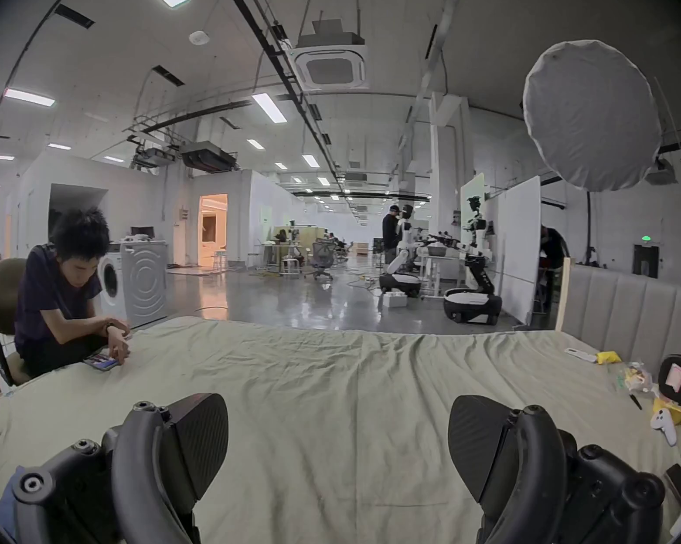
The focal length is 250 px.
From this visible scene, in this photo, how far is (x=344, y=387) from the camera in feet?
1.94

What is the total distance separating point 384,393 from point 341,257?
20.594 feet

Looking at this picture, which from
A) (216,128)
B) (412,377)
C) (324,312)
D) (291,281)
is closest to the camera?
(412,377)

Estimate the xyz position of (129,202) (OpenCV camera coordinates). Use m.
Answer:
(-5.748, -1.968, 5.014)

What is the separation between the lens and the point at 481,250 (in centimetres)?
254.9

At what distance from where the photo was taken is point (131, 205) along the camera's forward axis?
16.633ft

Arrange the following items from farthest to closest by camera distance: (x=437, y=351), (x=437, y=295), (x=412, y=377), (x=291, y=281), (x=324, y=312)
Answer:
(x=291, y=281) > (x=437, y=295) > (x=324, y=312) > (x=437, y=351) > (x=412, y=377)

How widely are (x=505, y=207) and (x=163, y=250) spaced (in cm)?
440.7

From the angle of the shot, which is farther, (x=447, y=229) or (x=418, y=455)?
(x=447, y=229)

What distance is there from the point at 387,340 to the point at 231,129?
305.32 inches

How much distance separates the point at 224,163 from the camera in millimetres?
6366

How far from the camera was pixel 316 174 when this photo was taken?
7694 millimetres

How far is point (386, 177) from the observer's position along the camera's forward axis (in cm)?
736.0

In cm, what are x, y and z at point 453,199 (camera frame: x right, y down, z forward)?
(273.7, -177.6, 549.1)

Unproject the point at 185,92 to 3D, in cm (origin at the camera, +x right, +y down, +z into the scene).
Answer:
(-344.9, -409.6, 392.3)

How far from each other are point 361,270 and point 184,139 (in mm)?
6431

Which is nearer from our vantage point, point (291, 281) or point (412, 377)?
point (412, 377)

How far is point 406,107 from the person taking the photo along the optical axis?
561.3 centimetres

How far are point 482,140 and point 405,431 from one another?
7.80m

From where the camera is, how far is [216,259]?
649.5 cm

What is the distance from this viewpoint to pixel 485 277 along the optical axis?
2700mm

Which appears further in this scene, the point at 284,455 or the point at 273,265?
the point at 273,265

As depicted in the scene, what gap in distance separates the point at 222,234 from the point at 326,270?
354.1cm
